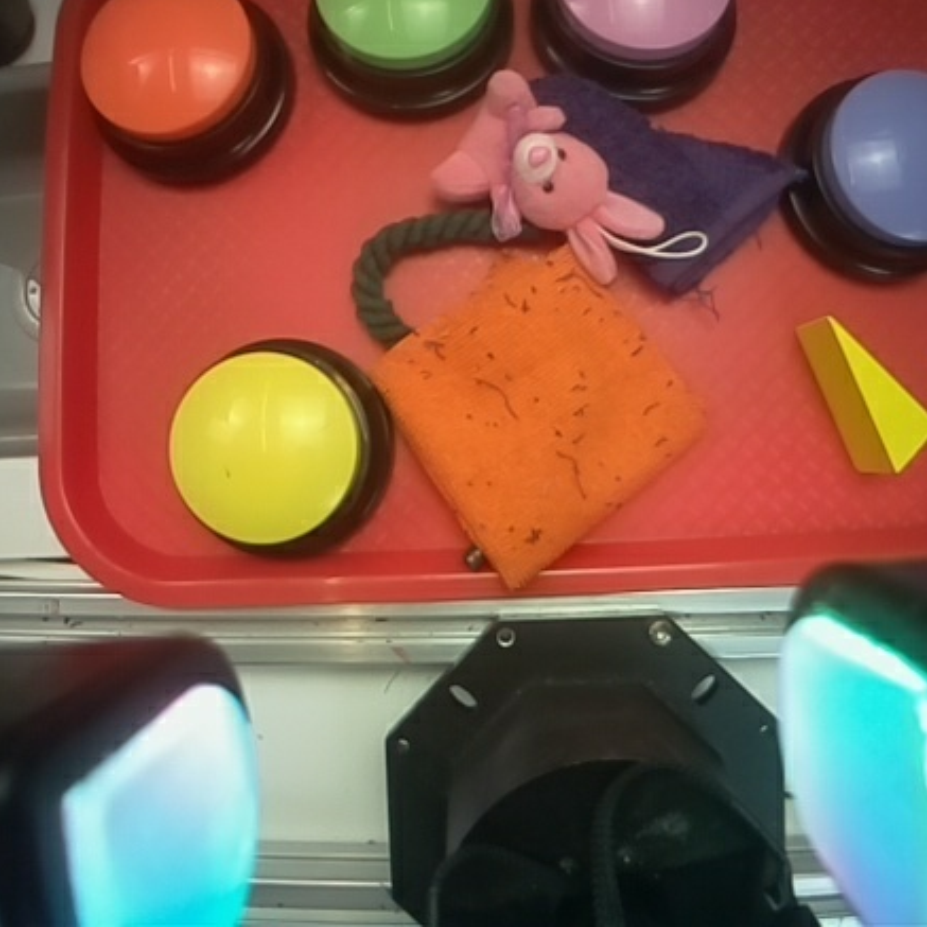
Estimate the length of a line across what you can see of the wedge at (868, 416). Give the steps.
Real span ≈ 6.5 cm
Opposite edges: (797, 343), (911, 460)
Span in pixels = √((911 - 797)² + (460 - 343)²) = 163 px
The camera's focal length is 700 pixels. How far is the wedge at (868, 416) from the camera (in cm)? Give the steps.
Distance = focal length · real span / span in pixels = 700 · 6.5 / 163 = 27.9 cm
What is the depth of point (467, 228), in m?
0.282
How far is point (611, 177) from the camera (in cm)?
27.7
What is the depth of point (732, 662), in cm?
28.6
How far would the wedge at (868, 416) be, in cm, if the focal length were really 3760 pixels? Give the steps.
Distance = focal length · real span / span in pixels = 3760 · 6.5 / 163 = 149.9 cm
